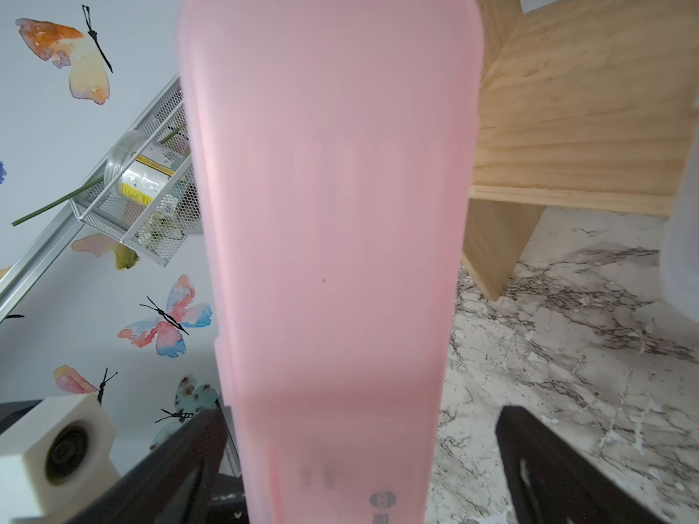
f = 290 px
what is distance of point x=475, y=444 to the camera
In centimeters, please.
About 31.5 cm.
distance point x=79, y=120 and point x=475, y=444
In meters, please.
Roughly 0.687 m.
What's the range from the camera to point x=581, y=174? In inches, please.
Close to 6.6 in.
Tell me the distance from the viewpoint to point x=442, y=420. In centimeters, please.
Looks like 34.8 cm.
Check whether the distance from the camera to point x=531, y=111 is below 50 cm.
yes
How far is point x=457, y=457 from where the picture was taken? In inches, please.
It's 12.6 in away.
